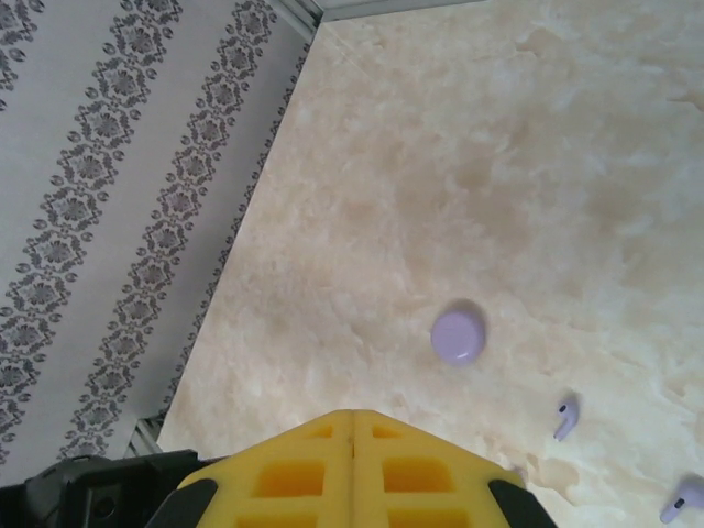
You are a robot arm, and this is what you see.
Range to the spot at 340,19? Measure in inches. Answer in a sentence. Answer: Along the camera's viewing axis, the spot at 340,19 is 25.3 inches out.
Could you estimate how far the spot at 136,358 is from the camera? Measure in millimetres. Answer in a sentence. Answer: From the viewpoint of this photo, the spot at 136,358 is 685 millimetres away.
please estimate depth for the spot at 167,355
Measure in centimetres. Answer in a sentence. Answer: The camera sees the spot at 167,355 at a depth of 72.3 centimetres.
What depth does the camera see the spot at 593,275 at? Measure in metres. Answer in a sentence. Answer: The depth of the spot at 593,275 is 0.348 metres.
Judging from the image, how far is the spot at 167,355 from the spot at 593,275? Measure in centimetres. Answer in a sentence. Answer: The estimated distance from the spot at 593,275 to the spot at 167,355 is 64.4 centimetres.
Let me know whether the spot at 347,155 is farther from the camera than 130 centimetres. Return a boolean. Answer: False
